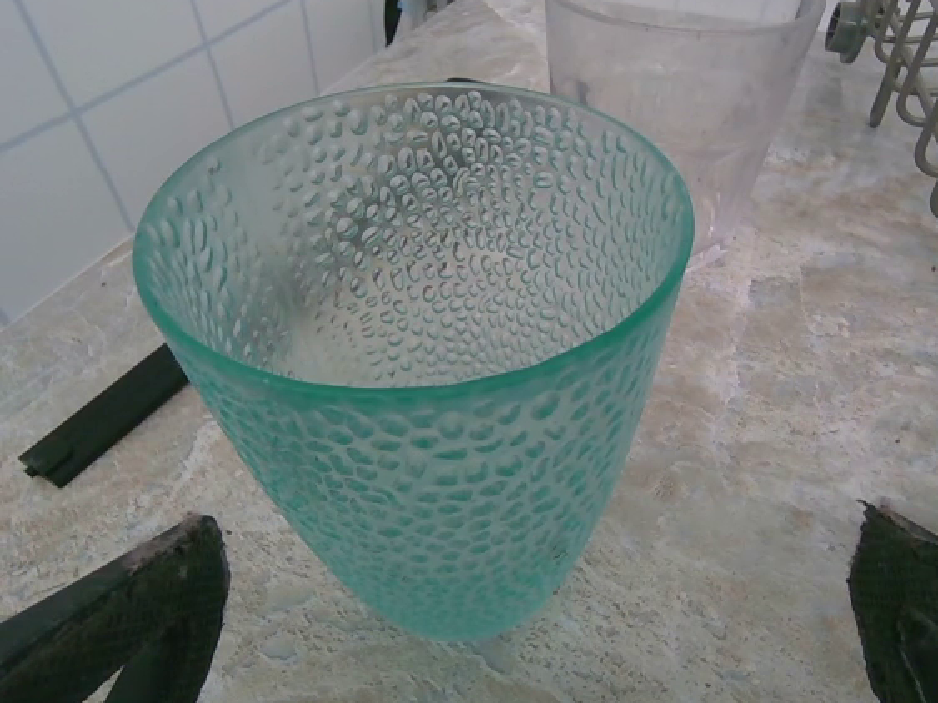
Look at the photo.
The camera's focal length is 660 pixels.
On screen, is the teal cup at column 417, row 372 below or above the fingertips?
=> above
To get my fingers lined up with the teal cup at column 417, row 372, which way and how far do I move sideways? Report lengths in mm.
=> left by 29 millimeters
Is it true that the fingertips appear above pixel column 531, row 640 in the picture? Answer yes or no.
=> yes
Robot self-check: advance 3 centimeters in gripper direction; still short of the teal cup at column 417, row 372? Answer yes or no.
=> yes
